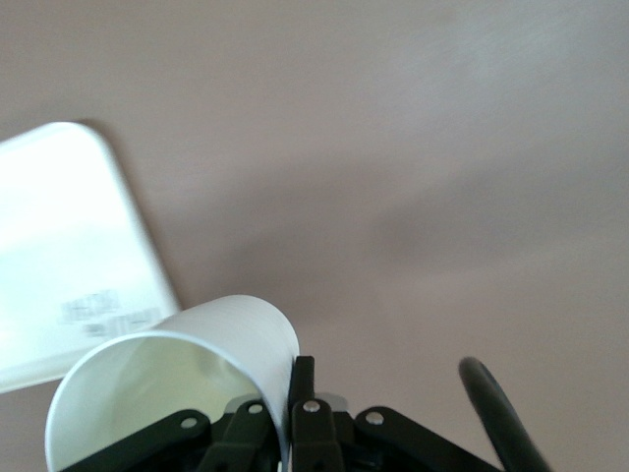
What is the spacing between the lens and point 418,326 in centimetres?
32.6

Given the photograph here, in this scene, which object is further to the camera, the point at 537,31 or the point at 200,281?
the point at 200,281

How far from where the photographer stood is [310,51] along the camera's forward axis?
0.917 ft

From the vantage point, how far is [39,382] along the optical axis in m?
0.39

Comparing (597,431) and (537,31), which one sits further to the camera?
(597,431)

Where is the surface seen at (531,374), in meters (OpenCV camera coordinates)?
(0.184, 0.117, 0.323)

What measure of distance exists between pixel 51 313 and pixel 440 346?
1.203 ft

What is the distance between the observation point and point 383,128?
287 mm

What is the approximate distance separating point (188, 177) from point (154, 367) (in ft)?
0.63

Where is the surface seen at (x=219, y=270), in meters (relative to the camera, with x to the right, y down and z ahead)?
(-0.086, 0.030, 0.337)

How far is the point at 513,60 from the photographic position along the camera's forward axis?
26.4 cm

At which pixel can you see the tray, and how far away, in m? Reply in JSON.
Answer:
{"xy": [59, 255], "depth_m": 0.347}

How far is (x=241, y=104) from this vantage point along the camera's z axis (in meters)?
0.30

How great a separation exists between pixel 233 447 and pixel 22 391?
438mm

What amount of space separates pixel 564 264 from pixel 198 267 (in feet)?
0.99

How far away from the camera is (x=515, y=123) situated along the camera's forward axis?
274 mm

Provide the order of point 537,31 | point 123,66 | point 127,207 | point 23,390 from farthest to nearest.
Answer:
point 23,390 > point 127,207 > point 123,66 > point 537,31

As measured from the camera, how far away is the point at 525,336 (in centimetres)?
31.5
